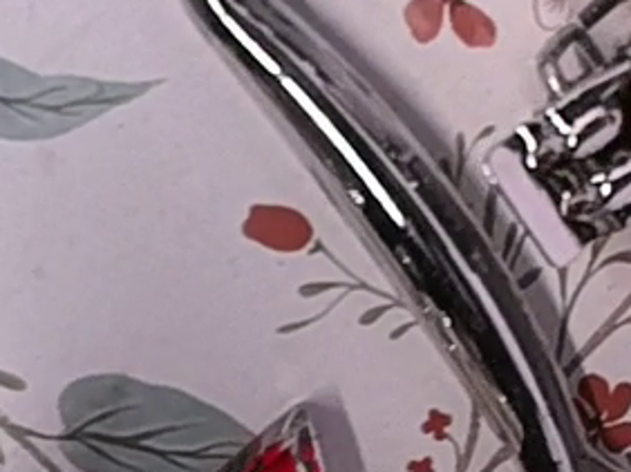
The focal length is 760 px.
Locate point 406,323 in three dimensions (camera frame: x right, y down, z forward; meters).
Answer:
(0.011, 0.011, 0.094)

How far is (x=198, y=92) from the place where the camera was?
0.295ft

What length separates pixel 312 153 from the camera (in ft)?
0.274

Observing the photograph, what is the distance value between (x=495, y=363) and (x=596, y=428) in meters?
0.024

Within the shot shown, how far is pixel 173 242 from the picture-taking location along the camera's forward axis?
0.091 meters

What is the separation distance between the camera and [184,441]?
0.093 meters

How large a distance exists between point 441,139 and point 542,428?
3.6 cm

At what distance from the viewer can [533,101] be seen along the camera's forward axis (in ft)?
0.304

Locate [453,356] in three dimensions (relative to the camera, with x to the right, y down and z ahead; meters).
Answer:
(0.017, 0.015, 0.092)

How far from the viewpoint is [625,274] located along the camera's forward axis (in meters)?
0.095

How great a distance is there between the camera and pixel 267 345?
3.66 inches

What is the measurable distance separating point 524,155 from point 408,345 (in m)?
0.032

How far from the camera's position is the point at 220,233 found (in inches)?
3.61

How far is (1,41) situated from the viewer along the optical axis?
3.46 inches

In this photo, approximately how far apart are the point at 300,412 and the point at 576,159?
0.046 meters

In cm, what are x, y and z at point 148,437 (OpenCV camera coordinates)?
(-2.1, 2.6, 9.3)

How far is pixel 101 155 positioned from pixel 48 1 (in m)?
0.021

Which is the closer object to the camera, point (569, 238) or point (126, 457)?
point (569, 238)
